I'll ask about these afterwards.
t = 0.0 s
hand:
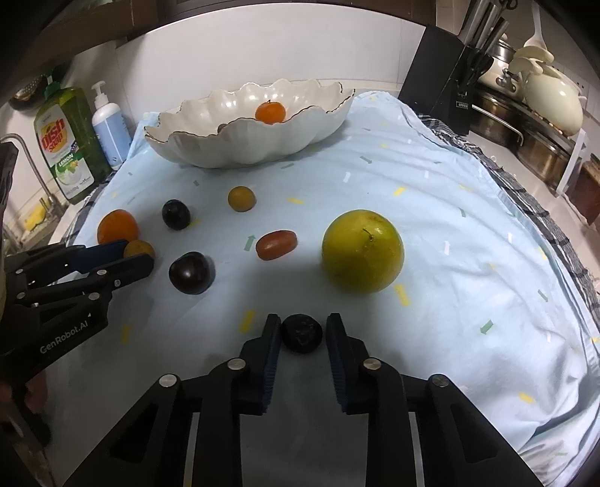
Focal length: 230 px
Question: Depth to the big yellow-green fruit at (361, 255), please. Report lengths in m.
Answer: 0.113 m

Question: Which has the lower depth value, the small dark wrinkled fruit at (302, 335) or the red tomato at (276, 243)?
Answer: the small dark wrinkled fruit

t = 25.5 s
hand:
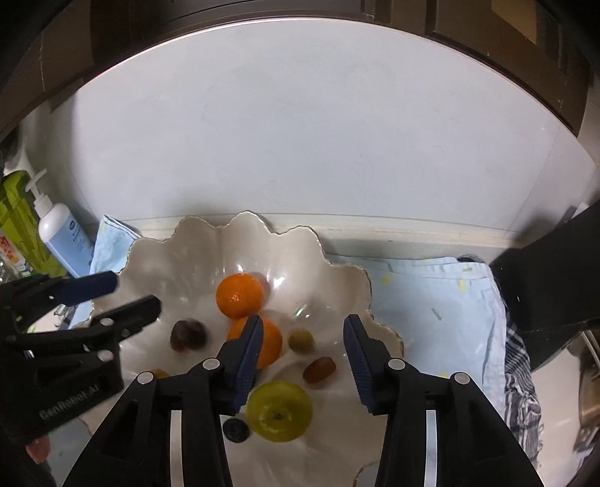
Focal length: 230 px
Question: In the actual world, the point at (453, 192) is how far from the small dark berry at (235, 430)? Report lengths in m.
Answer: 0.303 m

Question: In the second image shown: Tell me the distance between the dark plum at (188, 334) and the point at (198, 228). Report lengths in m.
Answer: 0.107 m

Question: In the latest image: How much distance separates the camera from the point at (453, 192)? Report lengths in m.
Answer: 0.203 m

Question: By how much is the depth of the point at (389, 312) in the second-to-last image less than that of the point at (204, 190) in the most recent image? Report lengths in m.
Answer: 0.081 m

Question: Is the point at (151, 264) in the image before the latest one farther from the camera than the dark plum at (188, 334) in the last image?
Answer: no

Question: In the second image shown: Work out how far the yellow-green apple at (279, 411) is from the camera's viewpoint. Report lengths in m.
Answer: 0.127 m

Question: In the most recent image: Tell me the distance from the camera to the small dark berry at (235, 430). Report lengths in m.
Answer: 0.139 m

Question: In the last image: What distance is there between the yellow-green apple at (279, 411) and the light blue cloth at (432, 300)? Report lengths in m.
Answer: 0.191 m

